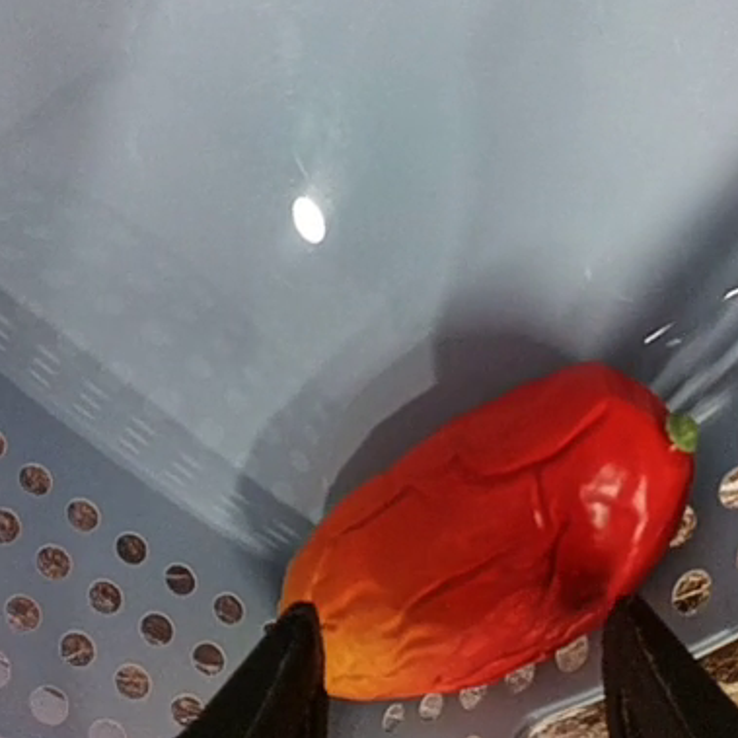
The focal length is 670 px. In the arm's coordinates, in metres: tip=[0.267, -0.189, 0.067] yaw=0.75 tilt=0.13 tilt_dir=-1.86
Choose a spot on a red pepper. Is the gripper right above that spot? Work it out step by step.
Red pepper: pixel (495, 546)
Going straight down, the gripper lands at: (470, 597)
Offset right in the picture: about 0.003 m
Offset up in the picture: about 0.008 m
Picture right, in the arm's axes = (cos(yaw), sin(yaw)) = (cos(0.75), sin(0.75)) = (0.732, 0.682)
Picture up, in the arm's axes = (-sin(yaw), cos(yaw)) = (-0.682, 0.732)
Move = offset right * picture right + offset up * picture up = 0.003 * (0.732, 0.682) + 0.008 * (-0.682, 0.732) = (-0.003, 0.008) m
Target = tip + move = (0.267, -0.189) + (-0.003, 0.008) = (0.264, -0.181) m
Length of the move = sqrt((-0.003)^2 + 0.008^2) = 0.009 m
Lined up (within 0.02 m)? 0.009 < 0.02, so yes
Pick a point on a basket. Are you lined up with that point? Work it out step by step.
Basket: pixel (279, 131)
Going straight down, the gripper lands at: (470, 597)
Offset right in the picture: about -0.036 m
Offset up in the picture: about 0.062 m
Picture right, in the arm's axes = (cos(yaw), sin(yaw)) = (cos(0.75), sin(0.75)) = (0.732, 0.682)
Picture up, in the arm's axes = (-sin(yaw), cos(yaw)) = (-0.682, 0.732)
Move = offset right * picture right + offset up * picture up = -0.036 * (0.732, 0.682) + 0.062 * (-0.682, 0.732) = (-0.069, 0.021) m
Target = tip + move = (0.267, -0.189) + (-0.069, 0.021) = (0.198, -0.168) m
Length of the move = sqrt((-0.069)^2 + 0.021^2) = 0.072 m
Lined up (within 0.02 m)? 0.072 >= 0.02, so no
